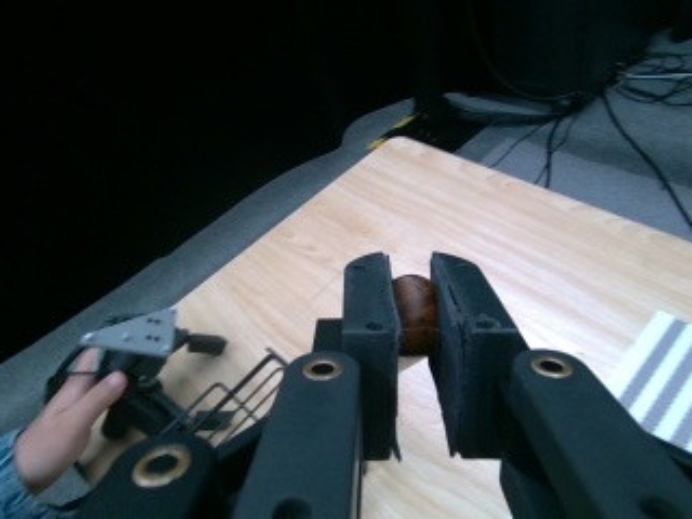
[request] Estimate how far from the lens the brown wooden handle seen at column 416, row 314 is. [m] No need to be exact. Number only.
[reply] 0.1
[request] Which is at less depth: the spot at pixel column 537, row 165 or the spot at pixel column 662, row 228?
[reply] spot at pixel column 662, row 228
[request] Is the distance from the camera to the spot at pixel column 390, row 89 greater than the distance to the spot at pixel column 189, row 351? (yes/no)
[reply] Yes
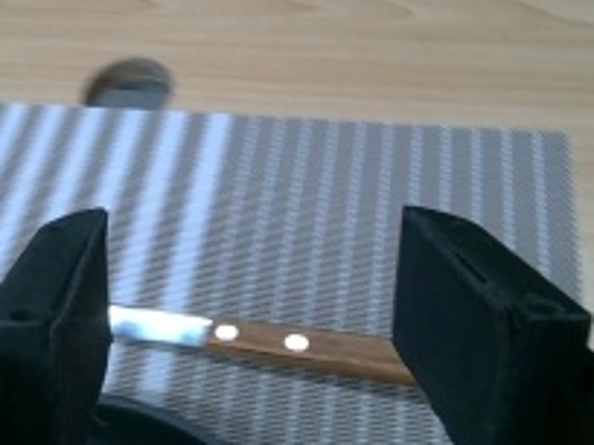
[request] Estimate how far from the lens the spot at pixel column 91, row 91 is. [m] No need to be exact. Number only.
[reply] 0.3
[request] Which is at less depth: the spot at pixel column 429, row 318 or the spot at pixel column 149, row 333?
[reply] spot at pixel column 429, row 318
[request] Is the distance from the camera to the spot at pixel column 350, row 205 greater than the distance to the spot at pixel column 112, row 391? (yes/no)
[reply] Yes
